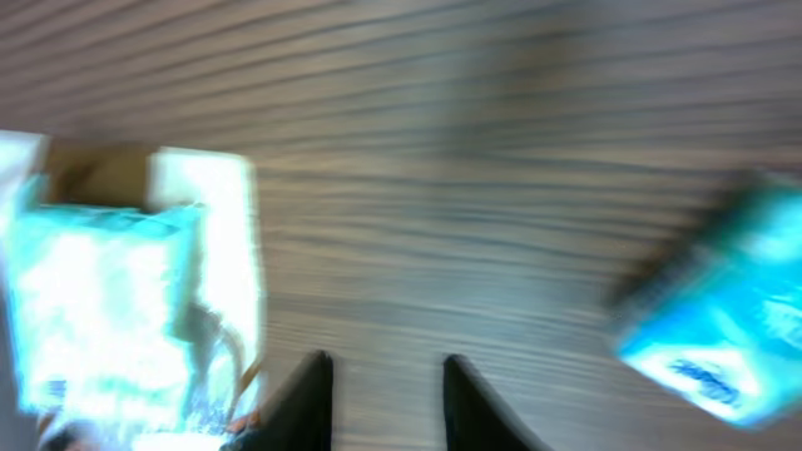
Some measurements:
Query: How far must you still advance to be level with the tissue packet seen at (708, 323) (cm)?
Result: 3.1 centimeters
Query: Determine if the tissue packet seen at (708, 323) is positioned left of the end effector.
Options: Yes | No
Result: No
